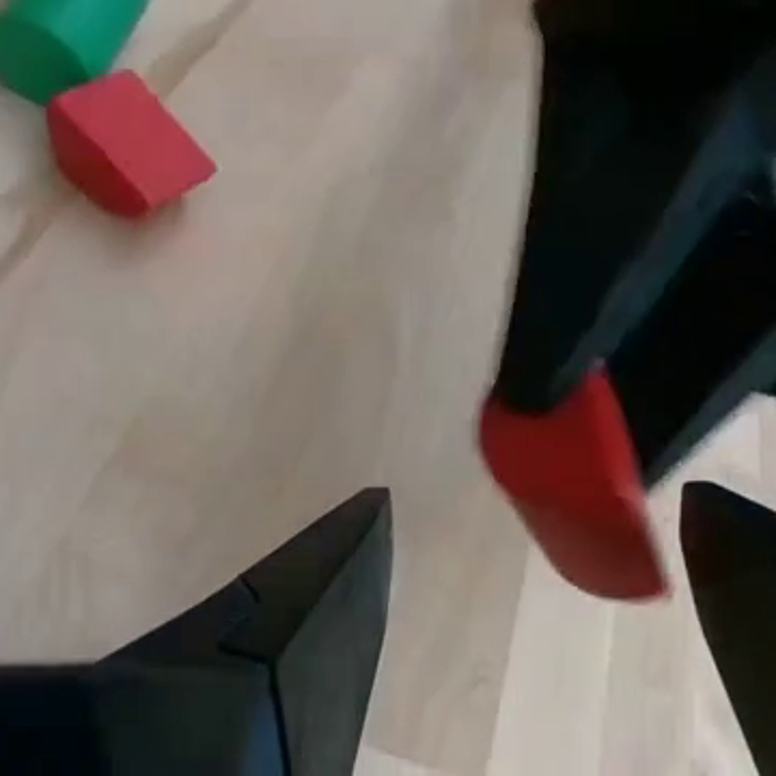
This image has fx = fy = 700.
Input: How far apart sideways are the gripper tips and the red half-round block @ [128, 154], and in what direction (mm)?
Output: 108 mm left.
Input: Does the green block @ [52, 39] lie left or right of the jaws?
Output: Left.
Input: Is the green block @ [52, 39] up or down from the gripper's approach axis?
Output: Up.
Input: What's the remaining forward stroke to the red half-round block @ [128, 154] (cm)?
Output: Approx. 11.5 cm.
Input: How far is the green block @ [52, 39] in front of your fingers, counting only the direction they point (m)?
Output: Approx. 0.117 m.
